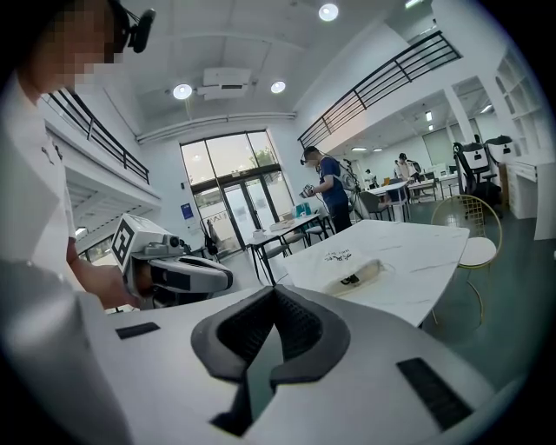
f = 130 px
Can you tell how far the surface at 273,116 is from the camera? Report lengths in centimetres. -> 467.3 cm
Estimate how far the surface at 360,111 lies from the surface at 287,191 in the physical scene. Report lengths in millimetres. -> 3902 mm
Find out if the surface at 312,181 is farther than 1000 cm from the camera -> nope
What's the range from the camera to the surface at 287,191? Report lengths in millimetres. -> 5441 mm
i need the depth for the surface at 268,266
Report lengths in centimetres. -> 166.8 cm
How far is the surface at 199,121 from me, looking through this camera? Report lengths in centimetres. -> 336.2 cm
